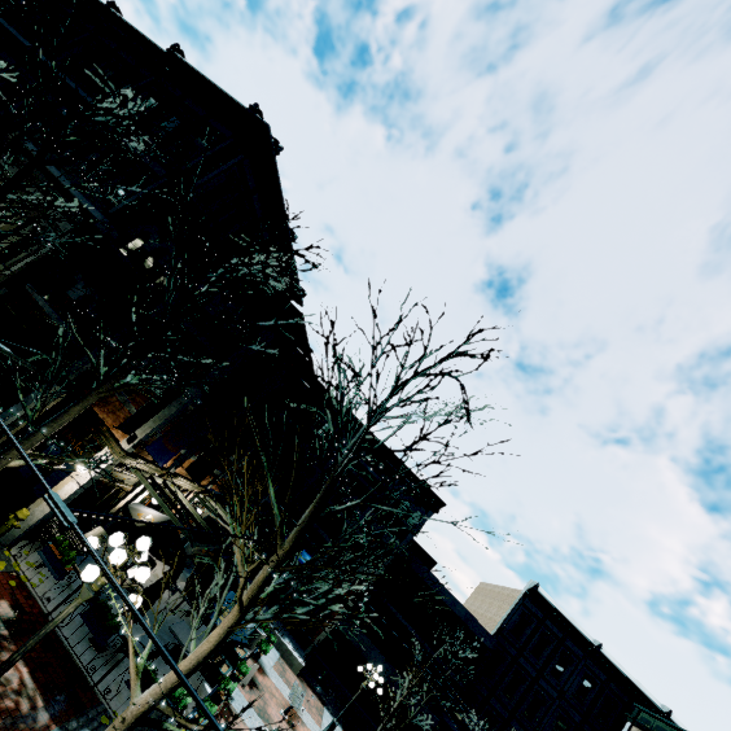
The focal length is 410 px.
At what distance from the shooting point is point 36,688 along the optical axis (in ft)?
26.0

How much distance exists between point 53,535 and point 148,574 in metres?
5.52

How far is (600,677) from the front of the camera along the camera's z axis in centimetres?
2606

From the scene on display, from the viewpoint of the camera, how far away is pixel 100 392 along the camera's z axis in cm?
888

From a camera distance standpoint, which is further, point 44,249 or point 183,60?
point 183,60

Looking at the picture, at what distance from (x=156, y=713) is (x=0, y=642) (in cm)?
352

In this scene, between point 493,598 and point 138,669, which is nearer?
point 138,669

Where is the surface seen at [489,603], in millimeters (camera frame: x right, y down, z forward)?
(10531, 20305, 34529)

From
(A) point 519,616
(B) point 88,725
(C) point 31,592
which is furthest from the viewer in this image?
(A) point 519,616

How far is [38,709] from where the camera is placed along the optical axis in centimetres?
760

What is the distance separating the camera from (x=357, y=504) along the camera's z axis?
260 inches

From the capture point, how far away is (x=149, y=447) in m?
11.5

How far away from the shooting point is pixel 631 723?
73.4 feet

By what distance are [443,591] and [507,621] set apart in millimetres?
4905

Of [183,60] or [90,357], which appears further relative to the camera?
[183,60]

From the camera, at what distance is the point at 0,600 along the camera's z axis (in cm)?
888

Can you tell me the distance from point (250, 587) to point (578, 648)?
29.7 m

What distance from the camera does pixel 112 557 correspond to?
258 inches

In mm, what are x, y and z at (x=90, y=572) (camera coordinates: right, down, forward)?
(-4206, 3180, 6236)

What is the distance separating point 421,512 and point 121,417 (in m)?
20.1

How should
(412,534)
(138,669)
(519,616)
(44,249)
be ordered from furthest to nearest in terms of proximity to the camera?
(519,616) > (412,534) > (44,249) > (138,669)

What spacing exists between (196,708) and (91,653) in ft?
9.47

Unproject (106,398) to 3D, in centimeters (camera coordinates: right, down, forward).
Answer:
(-753, 100, 1206)
